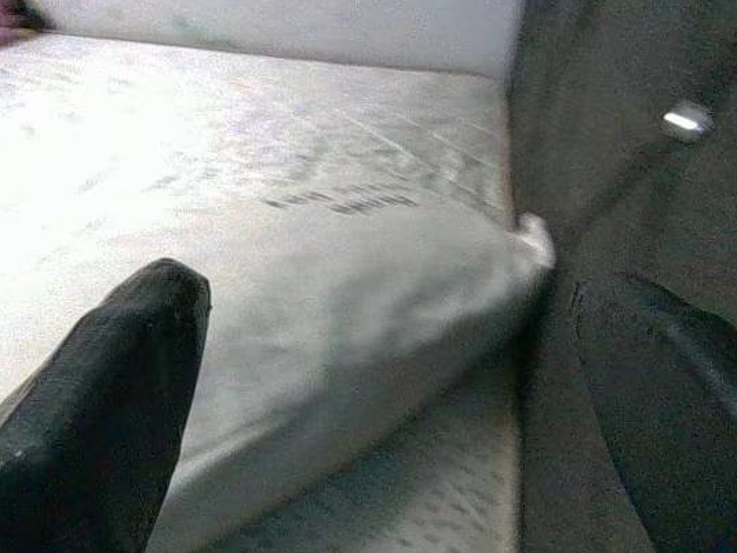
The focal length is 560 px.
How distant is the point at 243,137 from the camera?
100.7 centimetres

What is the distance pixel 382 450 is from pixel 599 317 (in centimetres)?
42.6

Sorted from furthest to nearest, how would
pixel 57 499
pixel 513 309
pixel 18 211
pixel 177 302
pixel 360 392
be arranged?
pixel 18 211
pixel 513 309
pixel 360 392
pixel 177 302
pixel 57 499

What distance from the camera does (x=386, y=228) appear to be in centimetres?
49.6

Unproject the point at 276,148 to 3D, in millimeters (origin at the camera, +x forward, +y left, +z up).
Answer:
(978, 162, 225)

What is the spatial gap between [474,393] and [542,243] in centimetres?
15.9

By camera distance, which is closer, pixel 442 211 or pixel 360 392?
pixel 360 392

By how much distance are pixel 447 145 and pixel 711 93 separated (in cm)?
78.3

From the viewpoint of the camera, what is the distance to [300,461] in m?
0.396

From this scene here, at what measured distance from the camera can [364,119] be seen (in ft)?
3.581

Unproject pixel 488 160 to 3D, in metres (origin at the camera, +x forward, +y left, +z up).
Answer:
(0.960, -0.204, 0.197)

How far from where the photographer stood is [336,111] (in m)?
1.125

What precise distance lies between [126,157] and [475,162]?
0.589 m

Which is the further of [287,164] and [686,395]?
[287,164]

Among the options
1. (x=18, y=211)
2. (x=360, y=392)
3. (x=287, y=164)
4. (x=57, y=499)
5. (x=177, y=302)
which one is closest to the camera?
(x=57, y=499)

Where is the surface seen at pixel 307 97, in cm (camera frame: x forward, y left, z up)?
(117.4, 12.8, 37.8)

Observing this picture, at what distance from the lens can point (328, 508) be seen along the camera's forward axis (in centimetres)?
45.0

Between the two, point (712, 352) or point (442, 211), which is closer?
point (712, 352)

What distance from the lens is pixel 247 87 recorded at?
3.978 ft

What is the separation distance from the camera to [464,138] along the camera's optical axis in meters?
1.030

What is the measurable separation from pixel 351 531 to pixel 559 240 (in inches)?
11.55

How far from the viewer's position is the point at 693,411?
0.235 ft

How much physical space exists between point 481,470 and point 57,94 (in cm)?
112.8
